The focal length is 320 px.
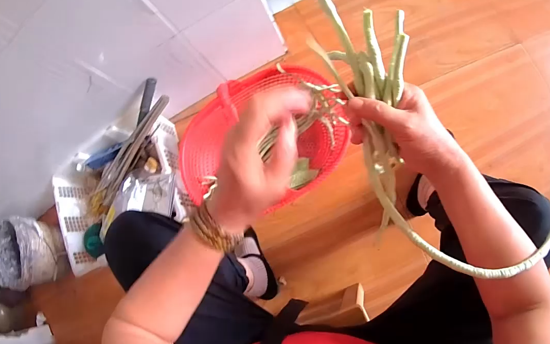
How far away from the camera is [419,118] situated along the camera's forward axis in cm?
27.6

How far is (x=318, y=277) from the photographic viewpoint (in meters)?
0.776

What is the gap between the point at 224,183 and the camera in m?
0.275

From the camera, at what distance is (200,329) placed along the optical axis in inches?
17.36

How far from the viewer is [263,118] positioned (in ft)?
0.838

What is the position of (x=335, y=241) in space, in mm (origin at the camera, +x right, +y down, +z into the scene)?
(151, 174, 775)

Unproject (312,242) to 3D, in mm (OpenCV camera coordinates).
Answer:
(93, 178, 787)

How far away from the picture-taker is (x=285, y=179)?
283mm

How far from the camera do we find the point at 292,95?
276 millimetres

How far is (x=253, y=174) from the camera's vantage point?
267mm

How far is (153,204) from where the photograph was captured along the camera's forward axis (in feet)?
2.366
